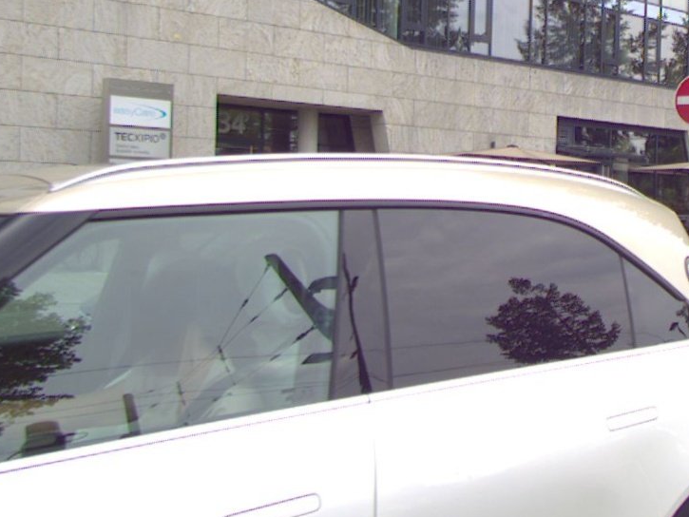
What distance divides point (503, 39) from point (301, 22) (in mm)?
9811

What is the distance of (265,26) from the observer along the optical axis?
20.1 metres

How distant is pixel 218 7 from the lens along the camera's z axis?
64.0 feet

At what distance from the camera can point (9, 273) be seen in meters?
1.63

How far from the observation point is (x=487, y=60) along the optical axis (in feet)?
75.7

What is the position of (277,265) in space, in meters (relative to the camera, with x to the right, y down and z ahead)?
(-0.15, 0.01, 2.24)

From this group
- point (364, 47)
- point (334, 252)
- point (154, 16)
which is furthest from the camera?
point (364, 47)

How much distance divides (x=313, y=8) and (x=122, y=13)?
13.3 feet

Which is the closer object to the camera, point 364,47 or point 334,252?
point 334,252

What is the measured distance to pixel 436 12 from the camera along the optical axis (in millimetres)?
22956

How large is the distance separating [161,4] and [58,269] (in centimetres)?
1817

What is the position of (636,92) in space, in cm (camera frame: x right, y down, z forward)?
(830, -455, 2582)

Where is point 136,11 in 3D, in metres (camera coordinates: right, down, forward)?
(-3.88, -4.55, 18.71)

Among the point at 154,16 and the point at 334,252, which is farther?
the point at 154,16

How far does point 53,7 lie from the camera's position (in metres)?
18.0

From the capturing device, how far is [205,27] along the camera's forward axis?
63.7 feet

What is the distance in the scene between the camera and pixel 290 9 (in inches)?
799

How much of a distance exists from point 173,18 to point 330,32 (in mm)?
3459

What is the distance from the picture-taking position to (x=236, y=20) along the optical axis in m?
19.7

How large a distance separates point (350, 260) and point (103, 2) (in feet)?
57.5

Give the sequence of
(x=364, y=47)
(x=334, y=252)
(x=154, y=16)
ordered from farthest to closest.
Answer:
(x=364, y=47)
(x=154, y=16)
(x=334, y=252)

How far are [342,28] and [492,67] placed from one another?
4.33 metres
